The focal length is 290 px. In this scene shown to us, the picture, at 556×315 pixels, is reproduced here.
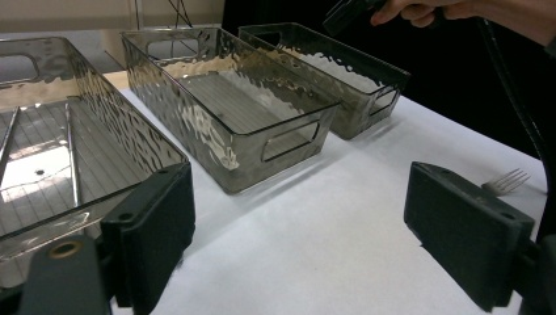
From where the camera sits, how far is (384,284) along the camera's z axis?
0.245 metres

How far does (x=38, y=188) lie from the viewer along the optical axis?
9.81 inches

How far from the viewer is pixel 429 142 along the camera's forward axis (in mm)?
456

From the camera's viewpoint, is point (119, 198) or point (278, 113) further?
point (278, 113)

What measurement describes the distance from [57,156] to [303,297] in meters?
0.270

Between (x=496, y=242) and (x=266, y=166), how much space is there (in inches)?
9.52

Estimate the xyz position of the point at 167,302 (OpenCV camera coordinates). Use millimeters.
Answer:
(-78, 102, 200)

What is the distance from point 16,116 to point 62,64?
0.075m

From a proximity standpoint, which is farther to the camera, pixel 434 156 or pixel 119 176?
pixel 434 156

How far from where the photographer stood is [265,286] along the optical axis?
0.223m

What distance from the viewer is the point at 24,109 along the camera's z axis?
32.5 cm

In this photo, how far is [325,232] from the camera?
10.85 inches

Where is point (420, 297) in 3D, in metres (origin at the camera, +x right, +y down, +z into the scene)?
(0.122, 0.119, 0.242)

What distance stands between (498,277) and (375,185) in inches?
11.35

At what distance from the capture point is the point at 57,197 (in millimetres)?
245

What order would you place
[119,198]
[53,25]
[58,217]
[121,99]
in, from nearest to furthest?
[58,217] → [119,198] → [121,99] → [53,25]

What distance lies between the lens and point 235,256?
0.238 metres

